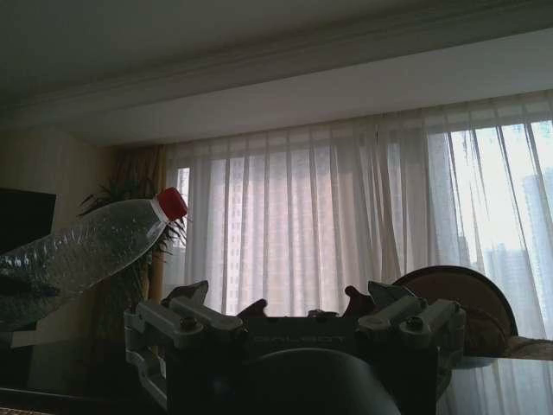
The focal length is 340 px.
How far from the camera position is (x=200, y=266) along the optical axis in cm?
293.3

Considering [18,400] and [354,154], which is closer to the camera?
[18,400]

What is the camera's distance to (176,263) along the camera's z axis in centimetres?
303.4

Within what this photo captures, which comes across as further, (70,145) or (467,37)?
(70,145)

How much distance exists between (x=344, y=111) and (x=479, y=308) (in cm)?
159.0

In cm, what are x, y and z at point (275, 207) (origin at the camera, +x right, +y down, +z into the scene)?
(1.1, -2.4, 285.6)

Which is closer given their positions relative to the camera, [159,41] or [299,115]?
[159,41]

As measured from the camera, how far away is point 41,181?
8.443 ft

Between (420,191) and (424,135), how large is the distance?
46.4 centimetres

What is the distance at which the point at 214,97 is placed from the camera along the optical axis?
2302 millimetres

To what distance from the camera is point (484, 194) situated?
243.2 cm

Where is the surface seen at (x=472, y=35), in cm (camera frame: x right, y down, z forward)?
(105.3, -93.1, 178.3)

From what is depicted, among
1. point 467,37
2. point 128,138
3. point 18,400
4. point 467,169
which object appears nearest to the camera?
point 18,400

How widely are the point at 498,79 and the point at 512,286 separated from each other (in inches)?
53.56

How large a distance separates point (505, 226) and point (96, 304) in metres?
3.295

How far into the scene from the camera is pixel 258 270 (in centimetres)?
276.8

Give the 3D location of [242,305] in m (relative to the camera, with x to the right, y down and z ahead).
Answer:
(-0.255, 0.772, 2.725)

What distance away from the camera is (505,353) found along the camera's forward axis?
1.413m

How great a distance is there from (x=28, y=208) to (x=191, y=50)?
5.024ft

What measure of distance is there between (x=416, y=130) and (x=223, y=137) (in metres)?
1.675

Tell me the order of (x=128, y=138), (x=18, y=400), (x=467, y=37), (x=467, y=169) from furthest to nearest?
(x=128, y=138) → (x=467, y=169) → (x=467, y=37) → (x=18, y=400)

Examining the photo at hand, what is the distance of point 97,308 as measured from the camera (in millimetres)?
2883

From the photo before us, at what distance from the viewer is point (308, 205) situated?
277.6cm
